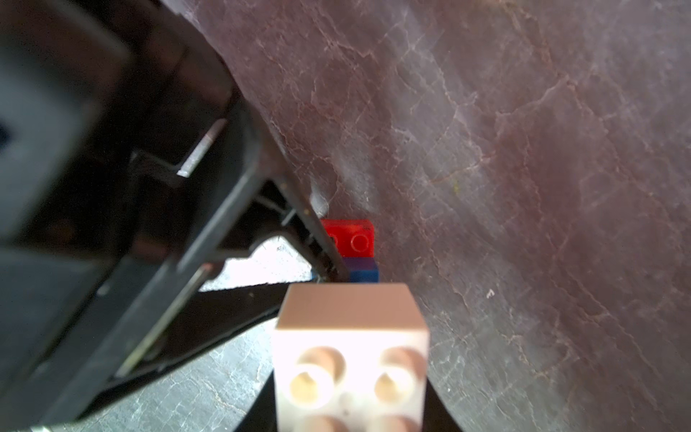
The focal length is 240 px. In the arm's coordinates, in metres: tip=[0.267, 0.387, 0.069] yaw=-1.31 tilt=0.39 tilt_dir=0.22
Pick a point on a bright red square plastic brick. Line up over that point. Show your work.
Bright red square plastic brick: at (351, 233)
Where the gripper would land: (341, 291)
Gap right in the image ≈ 0.005 m
Gap up in the image ≈ 0.038 m
Image right, in the arm's axes = (cos(yaw), sin(yaw)) = (cos(-1.31), sin(-1.31)) = (0.258, -0.966)
Image up, in the arm's axes = (-sin(yaw), cos(yaw)) = (0.966, 0.258)
Move = gap right * image right + gap up * image up = 0.005 * (0.258, -0.966) + 0.038 * (0.966, 0.258) = (0.038, 0.005) m
New position = tip + move = (0.267, 0.387) + (0.038, 0.005) = (0.305, 0.392) m
Distance to move = sqrt(0.038^2 + 0.005^2) = 0.038 m
Lined up before the move (within 0.02 m)? 0.038 >= 0.02, so no
